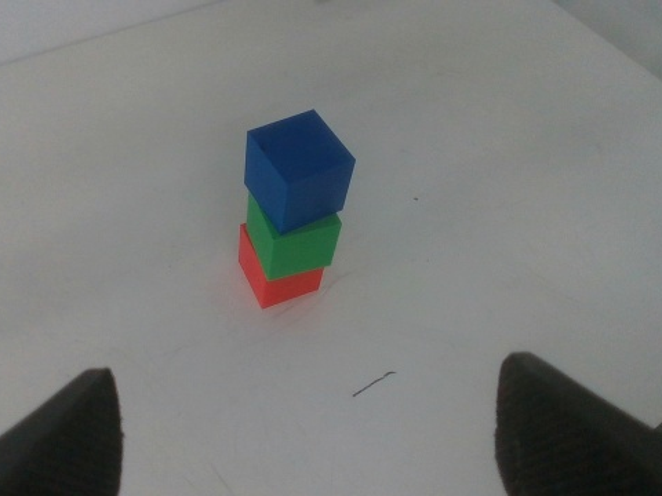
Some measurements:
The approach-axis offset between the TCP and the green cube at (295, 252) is 30 centimeters.
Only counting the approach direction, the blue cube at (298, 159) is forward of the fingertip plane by 28 centimeters.
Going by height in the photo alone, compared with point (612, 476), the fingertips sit higher.
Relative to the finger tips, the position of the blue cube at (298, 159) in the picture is higher.
